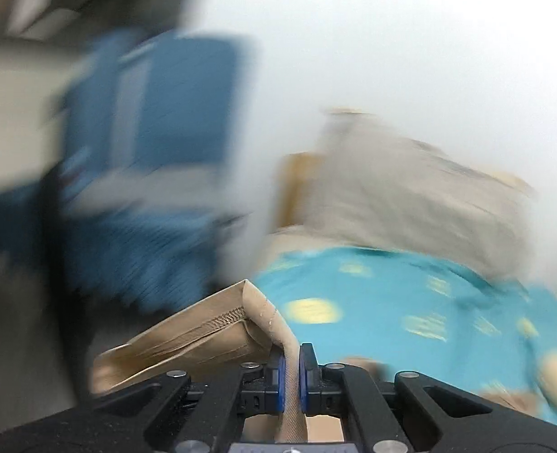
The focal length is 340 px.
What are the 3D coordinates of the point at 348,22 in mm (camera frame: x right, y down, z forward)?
(211, -654, 919)

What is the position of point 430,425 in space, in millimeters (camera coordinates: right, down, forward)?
(35, 45, 62)

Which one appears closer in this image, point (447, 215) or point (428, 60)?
point (447, 215)

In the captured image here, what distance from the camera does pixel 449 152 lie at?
0.969m

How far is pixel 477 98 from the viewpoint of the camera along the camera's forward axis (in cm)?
91.6

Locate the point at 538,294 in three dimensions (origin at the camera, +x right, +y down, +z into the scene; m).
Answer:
(0.736, 0.168, 0.736)

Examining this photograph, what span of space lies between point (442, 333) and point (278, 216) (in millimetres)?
589

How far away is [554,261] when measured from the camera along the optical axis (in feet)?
3.312

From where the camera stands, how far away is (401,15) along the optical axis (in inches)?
34.85

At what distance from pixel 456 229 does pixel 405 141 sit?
0.885 ft

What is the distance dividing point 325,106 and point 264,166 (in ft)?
0.885

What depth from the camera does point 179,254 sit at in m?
0.727

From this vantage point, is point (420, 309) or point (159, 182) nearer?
point (420, 309)

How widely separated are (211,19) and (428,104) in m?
0.756

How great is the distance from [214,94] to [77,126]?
494 millimetres

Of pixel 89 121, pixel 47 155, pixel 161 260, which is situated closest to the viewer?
pixel 47 155

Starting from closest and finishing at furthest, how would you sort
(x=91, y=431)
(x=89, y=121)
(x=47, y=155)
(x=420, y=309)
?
(x=91, y=431), (x=47, y=155), (x=420, y=309), (x=89, y=121)

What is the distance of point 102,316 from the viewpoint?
0.962 m

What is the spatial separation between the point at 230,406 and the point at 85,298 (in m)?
0.854

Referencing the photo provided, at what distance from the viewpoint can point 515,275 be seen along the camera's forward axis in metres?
0.807

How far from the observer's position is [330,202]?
2.747 ft

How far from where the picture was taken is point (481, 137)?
0.943 metres

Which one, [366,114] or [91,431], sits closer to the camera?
[91,431]
